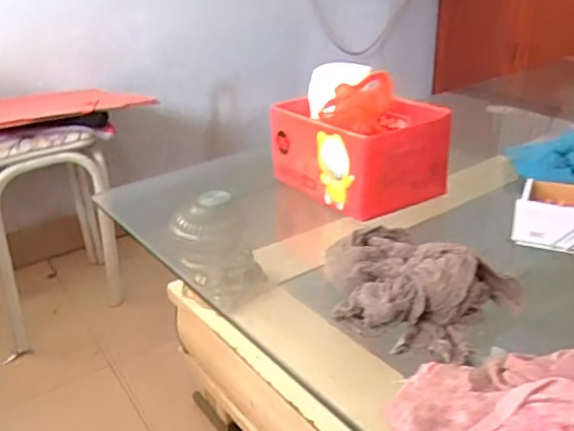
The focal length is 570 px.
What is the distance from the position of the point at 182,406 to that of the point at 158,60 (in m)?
0.907

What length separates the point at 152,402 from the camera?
3.774 feet

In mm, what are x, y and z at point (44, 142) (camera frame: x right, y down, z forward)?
(-474, -142, 1094)

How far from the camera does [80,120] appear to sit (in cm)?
112.0

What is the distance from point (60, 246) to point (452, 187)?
1.022 metres

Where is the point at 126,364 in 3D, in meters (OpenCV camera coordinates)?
(-0.342, 0.317, 1.203)

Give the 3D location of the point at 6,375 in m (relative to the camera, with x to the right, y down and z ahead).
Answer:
(-0.595, 0.340, 1.184)

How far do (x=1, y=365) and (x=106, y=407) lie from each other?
0.865 ft

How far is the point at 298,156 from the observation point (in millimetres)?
849

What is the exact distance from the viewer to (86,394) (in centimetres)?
115.5

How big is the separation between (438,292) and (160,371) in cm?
80.5

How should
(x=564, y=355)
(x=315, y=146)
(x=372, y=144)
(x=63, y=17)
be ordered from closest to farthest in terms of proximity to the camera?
(x=564, y=355) < (x=372, y=144) < (x=315, y=146) < (x=63, y=17)

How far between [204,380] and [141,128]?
0.733 metres

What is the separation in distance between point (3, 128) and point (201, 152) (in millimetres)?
595

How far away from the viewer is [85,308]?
134.6 cm

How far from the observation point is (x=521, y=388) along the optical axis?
439mm

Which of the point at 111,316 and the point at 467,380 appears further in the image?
the point at 111,316

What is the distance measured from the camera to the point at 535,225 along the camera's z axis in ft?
1.993

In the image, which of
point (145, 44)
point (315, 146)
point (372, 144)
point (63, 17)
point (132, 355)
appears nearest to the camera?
point (372, 144)

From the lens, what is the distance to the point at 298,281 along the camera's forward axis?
0.988 m

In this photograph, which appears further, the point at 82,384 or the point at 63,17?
the point at 63,17

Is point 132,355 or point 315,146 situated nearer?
point 315,146

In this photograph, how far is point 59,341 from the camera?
4.099 feet
